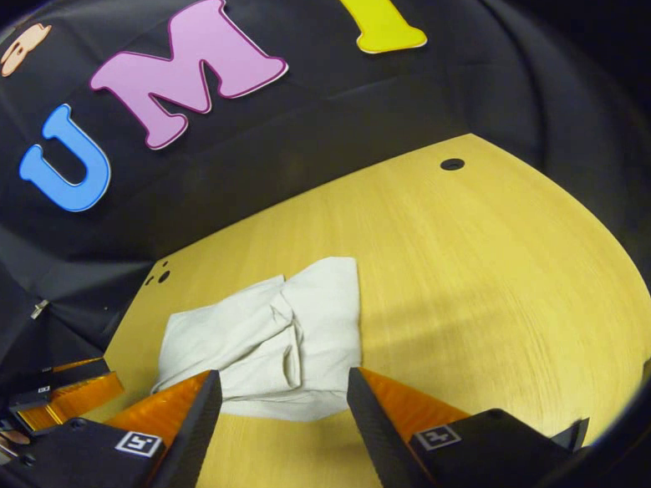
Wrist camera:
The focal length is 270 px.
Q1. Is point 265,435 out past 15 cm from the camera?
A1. yes

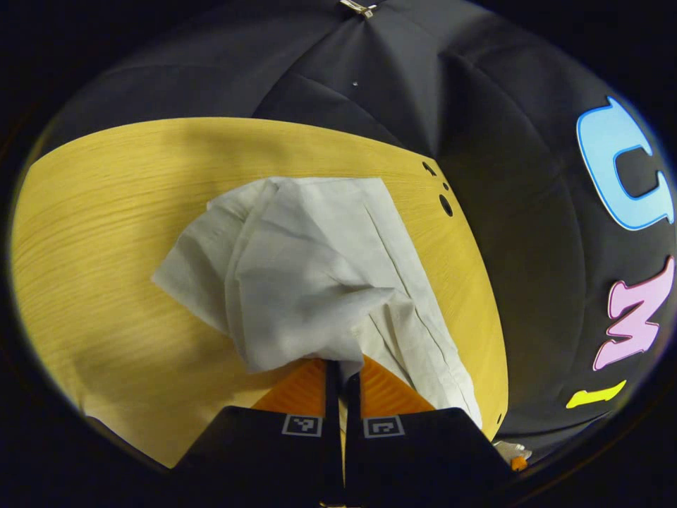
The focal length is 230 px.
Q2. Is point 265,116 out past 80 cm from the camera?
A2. no

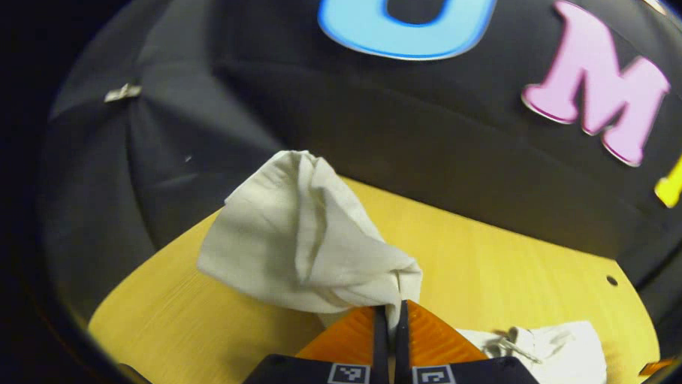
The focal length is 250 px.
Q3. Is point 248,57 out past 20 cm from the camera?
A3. yes

